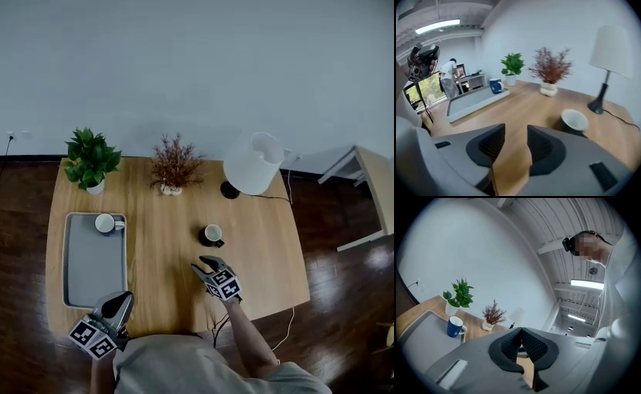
What is the depth value of the spot at pixel (561, 108) (cm)? Roughly is fine. -> 27
Is the blue cup seen at (496, 85) nearer the camera than the spot at pixel (503, 78) is? (yes/no) -> Yes
Tell me how much more distant the spot at pixel (473, 40) is than the spot at pixel (476, 96). In cm, please. Roughly is fine. -> 154
Which sits in front relative to the camera, the spot at pixel (551, 95) or the spot at pixel (471, 115)? -> spot at pixel (471, 115)
What distance separates the spot at pixel (490, 116) from the camera (cm)? Roughly is fine. -> 26
